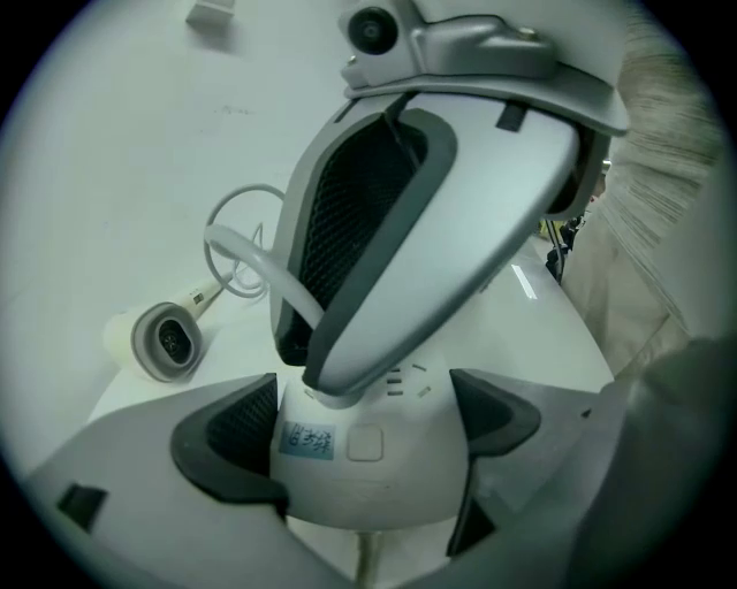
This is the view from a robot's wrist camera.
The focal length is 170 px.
Operator: What is the distance between the camera and point [504, 298]?
A. 3.7 inches
B. 12.2 inches
C. 6.8 inches
Robot: C.
Operator: At what distance from the camera does point [506, 291] appear?
A. 7.1 inches
B. 4.7 inches
Robot: A.
Operator: Based on this photo, what's the distance between point [238, 284] and point [280, 426]?
A. 9.3 inches
B. 68.0 inches
C. 18.0 inches
D. 35.0 inches
Robot: A.
